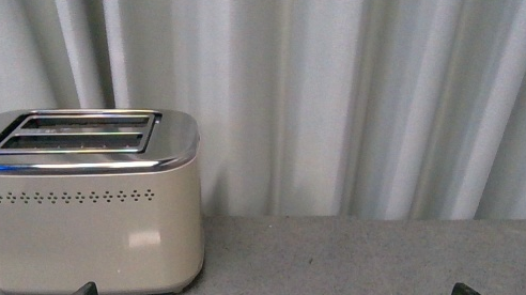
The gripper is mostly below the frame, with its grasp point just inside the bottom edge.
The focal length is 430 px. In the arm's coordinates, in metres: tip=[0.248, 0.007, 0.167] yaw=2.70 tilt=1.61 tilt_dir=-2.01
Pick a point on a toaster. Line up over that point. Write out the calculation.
Toaster: at (81, 205)
Going straight down, the gripper lands: below the picture
Offset right in the picture: about -0.159 m
Offset up in the picture: about 0.289 m
Picture right, in the arm's axes = (cos(yaw), sin(yaw)) = (cos(2.70), sin(2.70)) = (-0.904, 0.427)
Picture up, in the arm's axes = (-sin(yaw), cos(yaw)) = (-0.427, -0.904)
Move = offset right * picture right + offset up * picture up = -0.159 * (-0.904, 0.427) + 0.289 * (-0.427, -0.904) = (0.020, -0.329) m
New position = tip + move = (0.248, 0.007) + (0.020, -0.329) = (0.268, -0.322) m
Length of the move = sqrt(0.020^2 + (-0.329)^2) = 0.330 m
Lined up before moving (within 0.02 m)? 0.330 >= 0.02, so no
